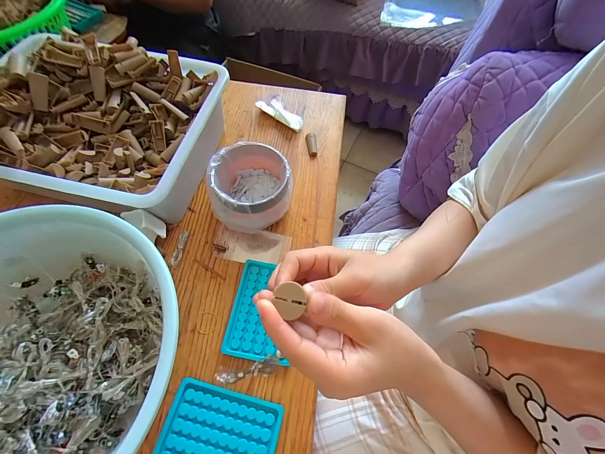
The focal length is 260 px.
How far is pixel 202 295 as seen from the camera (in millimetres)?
393

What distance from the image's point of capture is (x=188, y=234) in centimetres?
42.9

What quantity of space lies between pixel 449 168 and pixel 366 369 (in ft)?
1.213

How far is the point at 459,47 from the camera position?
0.821 metres

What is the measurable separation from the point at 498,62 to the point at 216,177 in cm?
41.7

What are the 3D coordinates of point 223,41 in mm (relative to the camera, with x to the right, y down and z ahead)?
(-322, -754, 1070)

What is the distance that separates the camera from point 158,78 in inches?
17.37

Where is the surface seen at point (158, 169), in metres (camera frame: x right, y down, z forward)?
(-0.206, -0.082, 0.377)

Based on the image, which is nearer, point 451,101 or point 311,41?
point 451,101

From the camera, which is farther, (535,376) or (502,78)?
(502,78)

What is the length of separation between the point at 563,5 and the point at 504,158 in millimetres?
252

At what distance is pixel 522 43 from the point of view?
39.1 centimetres

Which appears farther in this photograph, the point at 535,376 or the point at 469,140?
the point at 469,140

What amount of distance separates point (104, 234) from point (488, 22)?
64.1 centimetres

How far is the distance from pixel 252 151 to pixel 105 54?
27.5 cm

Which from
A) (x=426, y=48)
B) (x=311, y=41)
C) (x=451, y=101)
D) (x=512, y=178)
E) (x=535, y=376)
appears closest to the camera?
(x=535, y=376)

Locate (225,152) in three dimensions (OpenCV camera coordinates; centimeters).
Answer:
(-11.9, -11.6, 40.7)

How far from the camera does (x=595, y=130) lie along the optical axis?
186 mm

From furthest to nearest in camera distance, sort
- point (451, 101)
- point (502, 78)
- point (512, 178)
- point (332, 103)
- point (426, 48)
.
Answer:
point (426, 48)
point (332, 103)
point (451, 101)
point (502, 78)
point (512, 178)

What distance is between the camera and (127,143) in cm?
40.5

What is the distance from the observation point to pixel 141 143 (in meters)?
0.423

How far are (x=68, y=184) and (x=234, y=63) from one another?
35.57 inches

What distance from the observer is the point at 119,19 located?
0.731 metres
